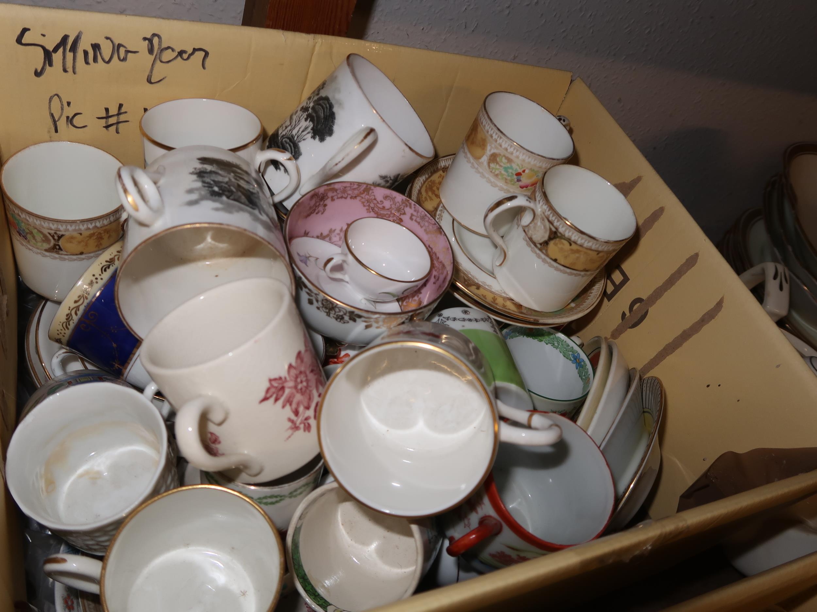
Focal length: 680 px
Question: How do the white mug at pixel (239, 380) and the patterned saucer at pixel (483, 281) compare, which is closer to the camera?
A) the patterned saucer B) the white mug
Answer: B

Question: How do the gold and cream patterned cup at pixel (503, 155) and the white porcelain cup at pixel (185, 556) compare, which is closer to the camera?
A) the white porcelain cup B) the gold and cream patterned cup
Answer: A

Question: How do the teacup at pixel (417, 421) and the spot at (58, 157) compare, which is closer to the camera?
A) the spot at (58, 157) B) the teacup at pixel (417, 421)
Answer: B

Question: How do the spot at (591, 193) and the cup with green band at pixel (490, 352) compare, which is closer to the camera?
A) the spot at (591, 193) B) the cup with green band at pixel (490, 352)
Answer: B

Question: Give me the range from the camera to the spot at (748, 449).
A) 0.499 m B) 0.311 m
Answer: B

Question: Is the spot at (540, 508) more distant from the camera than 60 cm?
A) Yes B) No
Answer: B

